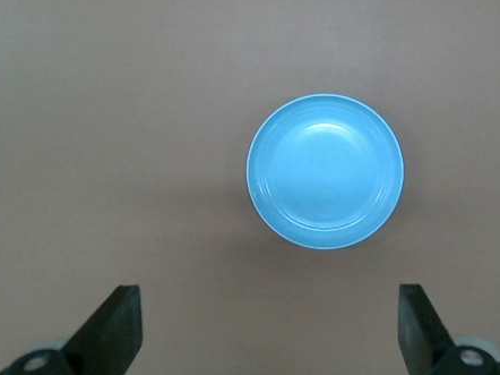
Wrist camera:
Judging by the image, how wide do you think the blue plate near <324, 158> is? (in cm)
19.5 centimetres

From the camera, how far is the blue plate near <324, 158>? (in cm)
56.7 centimetres

